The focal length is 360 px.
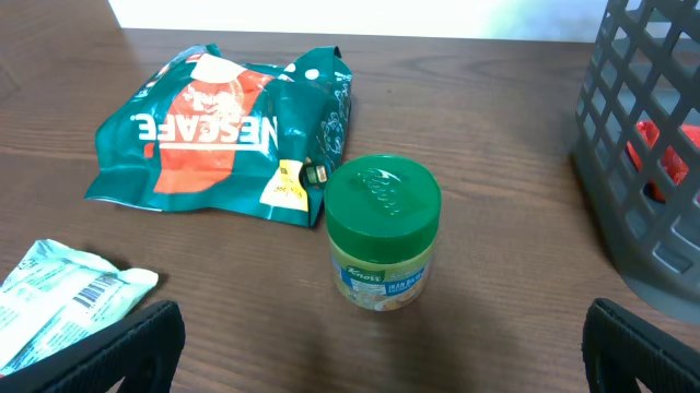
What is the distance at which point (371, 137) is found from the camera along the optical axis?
37.6 cm

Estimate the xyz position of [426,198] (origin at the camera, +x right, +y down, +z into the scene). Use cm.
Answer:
(4.0, 0.1, 19.5)

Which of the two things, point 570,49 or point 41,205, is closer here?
point 41,205

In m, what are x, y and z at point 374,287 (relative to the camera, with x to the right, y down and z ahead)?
(0.013, 0.054, 0.210)

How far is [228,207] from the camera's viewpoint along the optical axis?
28.6 cm

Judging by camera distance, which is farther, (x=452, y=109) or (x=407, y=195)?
(x=452, y=109)

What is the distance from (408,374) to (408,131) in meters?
0.246

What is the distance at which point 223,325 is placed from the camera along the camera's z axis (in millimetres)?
233

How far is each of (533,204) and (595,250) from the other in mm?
57

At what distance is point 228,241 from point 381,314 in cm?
13.4

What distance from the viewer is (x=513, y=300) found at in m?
0.239

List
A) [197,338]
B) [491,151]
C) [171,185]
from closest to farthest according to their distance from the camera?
[197,338] < [171,185] < [491,151]

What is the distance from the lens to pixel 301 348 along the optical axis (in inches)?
8.72

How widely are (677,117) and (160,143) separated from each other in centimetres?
34.8

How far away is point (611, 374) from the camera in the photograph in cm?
8.1

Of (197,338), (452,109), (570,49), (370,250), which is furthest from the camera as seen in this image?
(570,49)

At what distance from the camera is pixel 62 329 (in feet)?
0.673

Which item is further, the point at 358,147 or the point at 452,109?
the point at 452,109

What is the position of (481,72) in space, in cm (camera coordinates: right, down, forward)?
(17.1, -16.5, 46.7)

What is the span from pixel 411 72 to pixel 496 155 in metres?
0.189

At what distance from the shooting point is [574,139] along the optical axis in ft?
1.188

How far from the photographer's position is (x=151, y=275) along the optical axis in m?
0.246

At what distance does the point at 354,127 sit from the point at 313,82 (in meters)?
0.081
